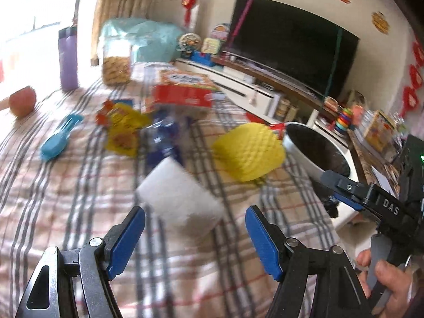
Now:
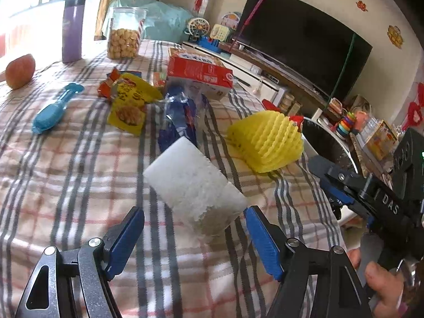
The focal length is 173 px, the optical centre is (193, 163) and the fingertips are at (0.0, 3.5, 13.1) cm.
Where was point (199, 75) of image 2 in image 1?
[181, 99]
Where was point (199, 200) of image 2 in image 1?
[180, 209]
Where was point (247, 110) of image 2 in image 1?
[234, 124]
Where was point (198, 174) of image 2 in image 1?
[180, 187]
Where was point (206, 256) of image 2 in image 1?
[193, 257]
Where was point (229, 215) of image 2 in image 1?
[208, 222]
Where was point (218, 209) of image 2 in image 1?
[196, 216]
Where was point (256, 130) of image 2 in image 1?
[236, 143]
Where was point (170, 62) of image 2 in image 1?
[155, 90]
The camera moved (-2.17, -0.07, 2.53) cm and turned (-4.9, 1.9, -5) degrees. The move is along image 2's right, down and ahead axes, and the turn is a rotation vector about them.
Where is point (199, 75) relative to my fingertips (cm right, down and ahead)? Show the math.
Same point in image 1: (181, 99)
Lens distortion: large, but it mostly cancels out here
Corrected for the turn = (181, 99) rotated by (4.9, -1.9, 5) degrees = (181, 80)
Disparity in x = 181 − 199 = -18 px
Pixels from centre = 181 − 193 = -12 px
Depth = (focal length × move right − pixels from centre × move ahead) ÷ disparity = (173 × (-2.17) − (-12) × 2.53) ÷ (-18) = (-375.41 − (-30.36)) ÷ (-18) = -345.05 ÷ (-18) = 19.2 cm
Right of the camera ≈ 0.7 cm
Down from the camera ≈ -10.8 cm
Offset = (right, down, depth) − fingertips = (0.7, -10.8, 19.2) − (0.0, 3.5, 13.1) = (0.7, -14.3, 6.1) cm
Would the fingertips close on that exact spot? no
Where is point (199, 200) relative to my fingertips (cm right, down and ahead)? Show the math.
Same point in image 1: (180, 209)
Lens distortion: small
Corrected for the turn = (180, 209) rotated by (4.9, -1.9, 5) degrees = (171, 192)
Disparity in x = 171 − 199 = -28 px
Pixels from centre = 171 − 193 = -22 px
Depth = (focal length × move right − pixels from centre × move ahead) ÷ disparity = (173 × (-2.17) − (-22) × 2.53) ÷ (-28) = (-375.41 − (-55.66)) ÷ (-28) = -319.75 ÷ (-28) = 11.4 cm
Right of the camera = (x − centre x) × depth ÷ focal length = (199 − 193) × 11.4 ÷ 173 = 0.4 cm
Down from the camera = (y − centre y) × depth ÷ focal length = (200 − 163) × 11.4 ÷ 173 = 2.4 cm
Offset = (right, down, depth) − fingertips = (0.4, 2.4, 11.4) − (0.0, 3.5, 13.1) = (0.4, -1.1, -1.7) cm
Would the fingertips close on that exact spot? maybe
